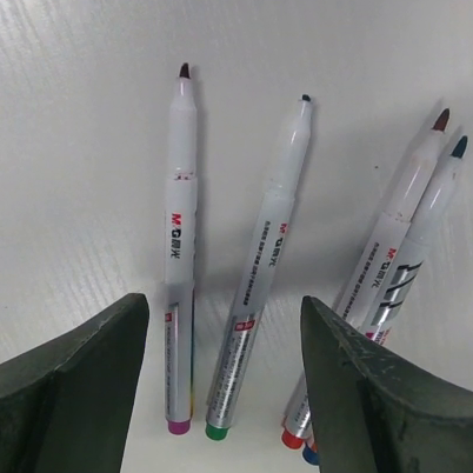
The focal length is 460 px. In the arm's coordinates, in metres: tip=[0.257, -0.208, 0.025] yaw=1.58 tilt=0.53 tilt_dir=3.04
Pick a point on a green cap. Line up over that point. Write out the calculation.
Green cap: pixel (214, 433)
Where the gripper would land: (243, 295)
Gap right in the picture ≈ -0.012 m
Gap up in the picture ≈ -0.058 m
Picture right, in the arm's axes = (cos(yaw), sin(yaw)) = (cos(1.58), sin(1.58)) = (-0.009, 1.000)
Picture up, in the arm's axes = (-sin(yaw), cos(yaw)) = (-1.000, -0.009)
Move = gap right × picture right + gap up × picture up = -0.012 × (-0.009, 1.000) + (-0.058) × (-1.000, -0.009) = (0.058, -0.011) m
New position = tip + move = (0.257, -0.208) + (0.058, -0.011) = (0.315, -0.219) m
Length of the move = √(0.058² + (-0.011)²) = 0.059 m
Lined up before moving (within 0.02 m)? 0.059 ≥ 0.02, so no
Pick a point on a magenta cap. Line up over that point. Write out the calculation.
Magenta cap: pixel (178, 428)
Where the gripper would land: (243, 295)
Gap right in the picture ≈ -0.026 m
Gap up in the picture ≈ -0.059 m
Picture right, in the arm's axes = (cos(yaw), sin(yaw)) = (cos(1.58), sin(1.58)) = (-0.009, 1.000)
Picture up, in the arm's axes = (-sin(yaw), cos(yaw)) = (-1.000, -0.009)
Move = gap right × picture right + gap up × picture up = -0.026 × (-0.009, 1.000) + (-0.059) × (-1.000, -0.009) = (0.059, -0.025) m
New position = tip + move = (0.257, -0.208) + (0.059, -0.025) = (0.316, -0.233) m
Length of the move = √(0.059² + (-0.025)²) = 0.064 m
Lined up before moving (within 0.02 m)? 0.064 ≥ 0.02, so no
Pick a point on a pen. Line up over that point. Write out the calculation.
Pen: pixel (272, 225)
Where the gripper would land: (243, 295)
Gap right in the picture ≈ 0.010 m
Gap up in the picture ≈ 0.025 m
Picture right, in the arm's axes = (cos(yaw), sin(yaw)) = (cos(1.58), sin(1.58)) = (-0.009, 1.000)
Picture up, in the arm's axes = (-sin(yaw), cos(yaw)) = (-1.000, -0.009)
Move = gap right × picture right + gap up × picture up = 0.010 × (-0.009, 1.000) + 0.025 × (-1.000, -0.009) = (-0.025, 0.010) m
New position = tip + move = (0.257, -0.208) + (-0.025, 0.010) = (0.232, -0.198) m
Length of the move = √((-0.025)² + 0.010²) = 0.027 m
Lined up before moving (within 0.02 m)? 0.027 ≥ 0.02, so no
